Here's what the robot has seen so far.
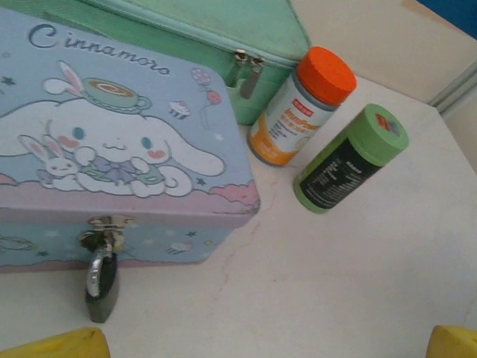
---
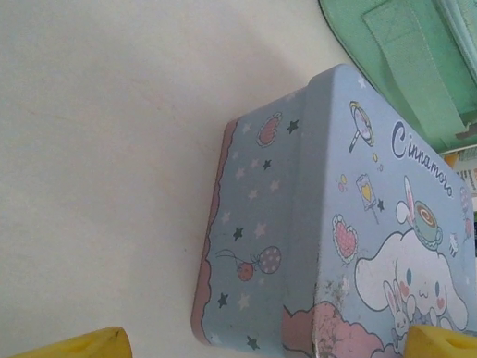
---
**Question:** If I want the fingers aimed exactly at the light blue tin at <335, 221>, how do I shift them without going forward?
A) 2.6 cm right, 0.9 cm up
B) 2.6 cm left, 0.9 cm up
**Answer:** A

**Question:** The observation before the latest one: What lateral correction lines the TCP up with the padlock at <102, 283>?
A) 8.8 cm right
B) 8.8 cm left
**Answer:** B

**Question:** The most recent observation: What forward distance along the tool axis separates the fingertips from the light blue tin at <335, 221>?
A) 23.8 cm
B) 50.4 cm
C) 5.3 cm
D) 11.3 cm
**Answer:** C

